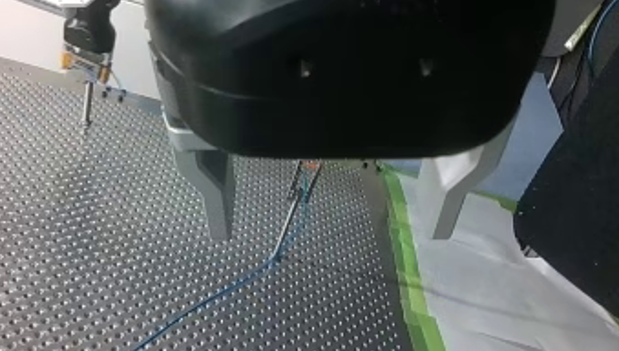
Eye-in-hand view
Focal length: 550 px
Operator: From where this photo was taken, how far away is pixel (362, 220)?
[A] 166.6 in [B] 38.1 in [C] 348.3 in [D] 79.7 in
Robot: B
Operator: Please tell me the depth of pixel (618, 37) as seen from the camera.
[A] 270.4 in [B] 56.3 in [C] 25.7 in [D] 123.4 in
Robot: B
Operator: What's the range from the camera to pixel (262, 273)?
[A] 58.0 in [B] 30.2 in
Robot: B
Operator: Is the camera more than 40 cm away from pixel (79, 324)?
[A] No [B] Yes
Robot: B
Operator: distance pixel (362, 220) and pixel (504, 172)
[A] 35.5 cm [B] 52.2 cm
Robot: B
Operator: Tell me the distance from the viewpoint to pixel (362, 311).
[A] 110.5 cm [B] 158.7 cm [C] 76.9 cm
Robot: C
